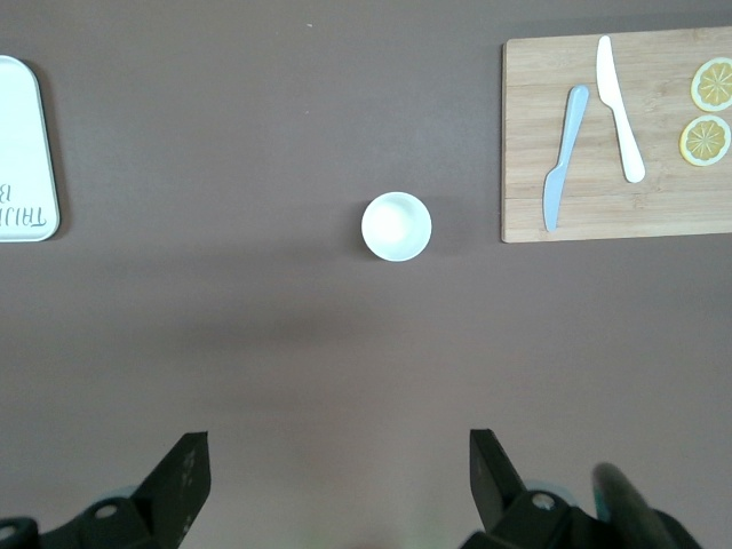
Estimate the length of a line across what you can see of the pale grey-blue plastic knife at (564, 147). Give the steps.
Real size: about 16.9 cm
Endpoints: (545, 224), (580, 85)
Apparent size = sqrt((580 - 545)^2 + (224 - 85)^2) = 143 px
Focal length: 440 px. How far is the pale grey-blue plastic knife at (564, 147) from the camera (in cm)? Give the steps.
Distance = focal length * real size / apparent size = 440 * 16.9 / 143 = 52.0 cm
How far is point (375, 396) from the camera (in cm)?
61.3
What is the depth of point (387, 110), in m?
0.541
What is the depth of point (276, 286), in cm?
58.3
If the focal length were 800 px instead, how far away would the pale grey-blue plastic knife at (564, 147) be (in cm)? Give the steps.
Distance = focal length * real size / apparent size = 800 * 16.9 / 143 = 94.5 cm
